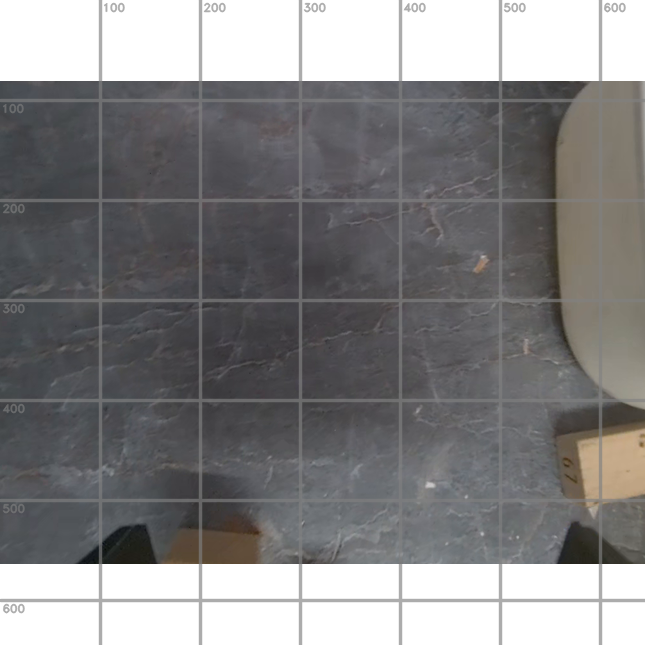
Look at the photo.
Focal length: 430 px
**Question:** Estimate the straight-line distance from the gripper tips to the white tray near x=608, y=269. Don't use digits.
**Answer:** thirteen centimetres

